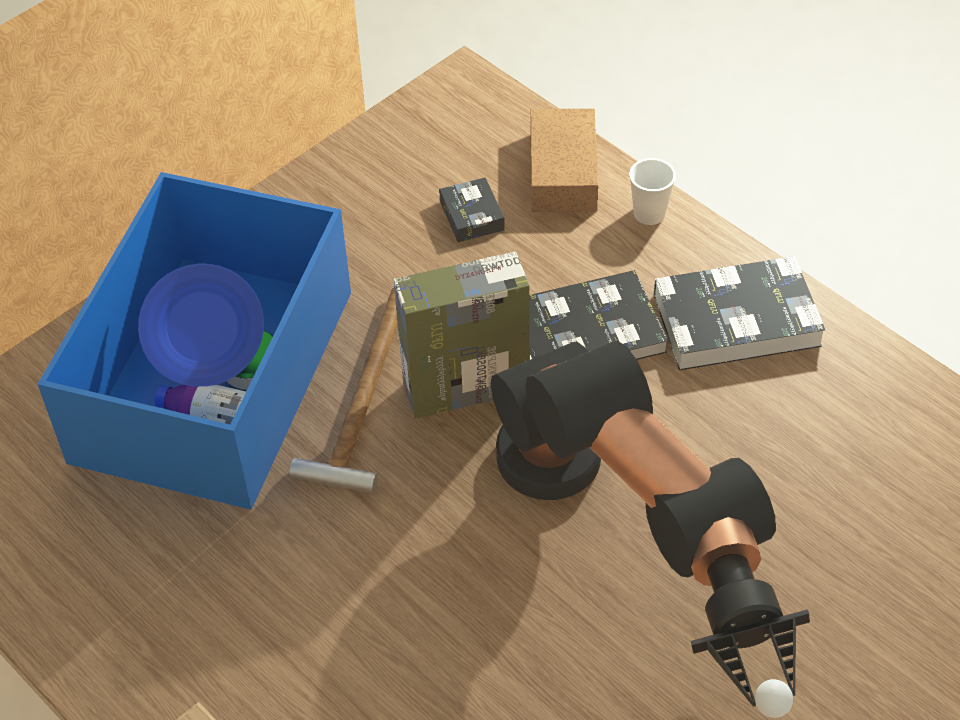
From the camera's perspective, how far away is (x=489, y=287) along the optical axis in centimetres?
214.3

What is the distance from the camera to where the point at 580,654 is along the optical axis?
2.063 metres

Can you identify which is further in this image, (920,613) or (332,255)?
(332,255)

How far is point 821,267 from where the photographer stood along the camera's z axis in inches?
128.21

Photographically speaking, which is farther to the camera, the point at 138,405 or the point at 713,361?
the point at 713,361

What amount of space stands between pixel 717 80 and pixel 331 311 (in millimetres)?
1504

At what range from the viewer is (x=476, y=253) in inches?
97.25

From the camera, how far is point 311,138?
121.21 inches

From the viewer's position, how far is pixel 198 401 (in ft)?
7.337

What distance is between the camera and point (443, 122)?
264.1cm

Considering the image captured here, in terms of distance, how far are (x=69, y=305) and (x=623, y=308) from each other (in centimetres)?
100.7

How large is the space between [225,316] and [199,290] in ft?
0.161

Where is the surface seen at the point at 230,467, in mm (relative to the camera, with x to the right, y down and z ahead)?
(-309, 133, 2138)

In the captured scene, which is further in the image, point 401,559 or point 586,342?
point 586,342

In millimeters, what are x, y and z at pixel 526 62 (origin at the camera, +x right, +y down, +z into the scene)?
(98, -626, 3634)

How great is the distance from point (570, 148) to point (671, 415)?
1.533ft

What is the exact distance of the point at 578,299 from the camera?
2379mm
